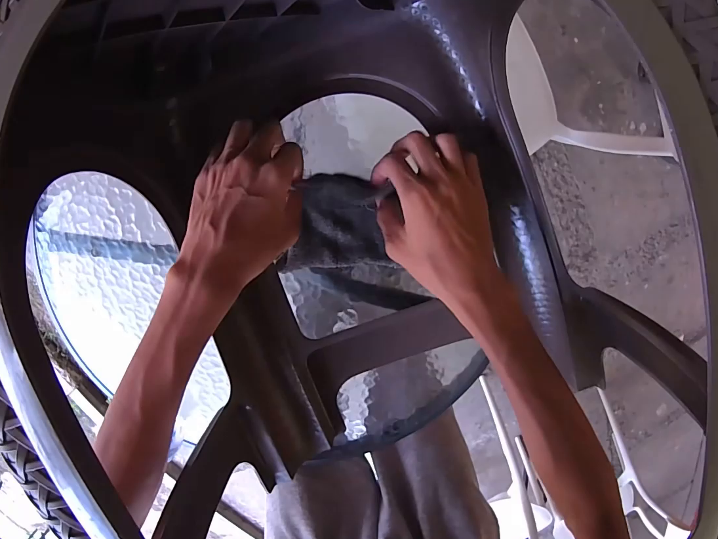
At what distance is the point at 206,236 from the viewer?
0.268m

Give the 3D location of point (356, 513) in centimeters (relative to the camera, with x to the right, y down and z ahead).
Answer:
(-0.1, 33.4, 48.3)

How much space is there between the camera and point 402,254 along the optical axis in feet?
1.053

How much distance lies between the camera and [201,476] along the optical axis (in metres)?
0.258

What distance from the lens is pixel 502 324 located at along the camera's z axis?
0.293 meters

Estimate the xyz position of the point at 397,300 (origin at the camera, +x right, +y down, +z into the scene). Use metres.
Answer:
(0.041, 0.032, 0.424)

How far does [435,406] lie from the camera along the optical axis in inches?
19.44

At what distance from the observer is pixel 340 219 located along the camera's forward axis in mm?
378

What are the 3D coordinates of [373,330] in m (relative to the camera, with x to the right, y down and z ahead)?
(0.015, 0.064, 0.421)

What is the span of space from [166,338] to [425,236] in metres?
0.202

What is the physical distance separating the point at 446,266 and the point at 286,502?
0.412 meters

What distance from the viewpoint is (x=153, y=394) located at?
245 mm

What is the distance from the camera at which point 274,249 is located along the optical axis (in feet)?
0.955

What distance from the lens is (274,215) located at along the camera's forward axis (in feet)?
0.928
